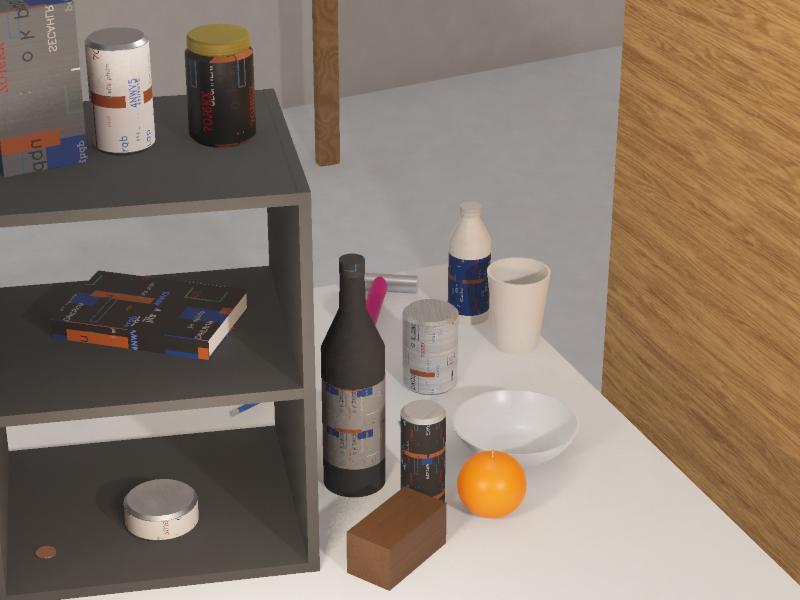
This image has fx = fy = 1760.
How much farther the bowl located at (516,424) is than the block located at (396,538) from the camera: 0.31 metres.
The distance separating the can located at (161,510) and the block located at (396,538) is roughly 0.28 metres.
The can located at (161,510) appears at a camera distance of 2.02 metres.
